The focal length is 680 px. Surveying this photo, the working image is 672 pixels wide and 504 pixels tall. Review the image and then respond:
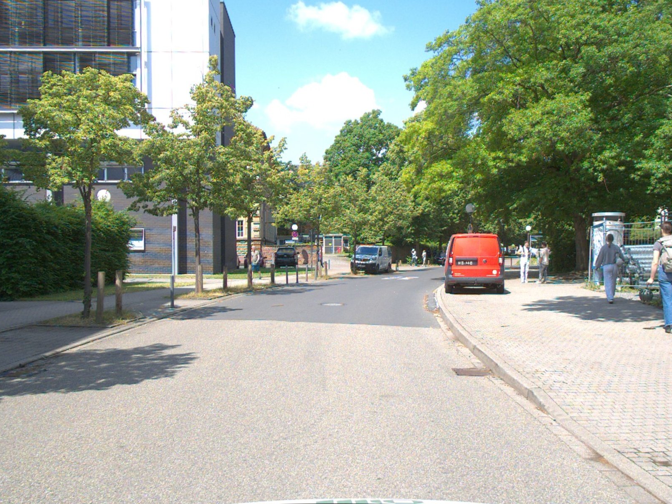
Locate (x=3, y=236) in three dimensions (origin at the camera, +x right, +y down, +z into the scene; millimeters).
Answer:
(-9392, -409, 19092)

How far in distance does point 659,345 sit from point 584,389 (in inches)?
123

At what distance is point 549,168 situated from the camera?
33.0 metres

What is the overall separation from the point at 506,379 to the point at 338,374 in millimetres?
2036

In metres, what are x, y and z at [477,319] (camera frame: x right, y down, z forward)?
(2.77, 1.25, 13.28)

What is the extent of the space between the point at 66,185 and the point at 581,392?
10.2 meters

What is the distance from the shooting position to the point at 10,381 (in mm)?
8212

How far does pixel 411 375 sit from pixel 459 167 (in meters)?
23.7

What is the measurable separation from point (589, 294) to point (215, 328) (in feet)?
36.2

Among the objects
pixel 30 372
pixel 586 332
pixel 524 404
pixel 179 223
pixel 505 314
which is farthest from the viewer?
pixel 179 223

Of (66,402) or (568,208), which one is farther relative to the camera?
(568,208)

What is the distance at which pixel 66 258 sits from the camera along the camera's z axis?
2307cm

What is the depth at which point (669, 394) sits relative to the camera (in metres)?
6.75

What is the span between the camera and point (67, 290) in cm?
2318

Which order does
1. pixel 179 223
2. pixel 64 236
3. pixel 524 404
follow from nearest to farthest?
pixel 524 404 < pixel 64 236 < pixel 179 223

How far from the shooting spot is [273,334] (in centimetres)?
1209

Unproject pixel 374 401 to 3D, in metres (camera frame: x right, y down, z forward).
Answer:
(0.39, 1.43, 6.82)

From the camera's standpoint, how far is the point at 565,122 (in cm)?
2475

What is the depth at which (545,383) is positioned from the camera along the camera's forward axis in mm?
7297

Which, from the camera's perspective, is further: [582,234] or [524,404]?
[582,234]

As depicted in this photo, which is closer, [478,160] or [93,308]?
[93,308]

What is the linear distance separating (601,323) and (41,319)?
11278 millimetres

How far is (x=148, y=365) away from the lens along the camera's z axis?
29.9 feet
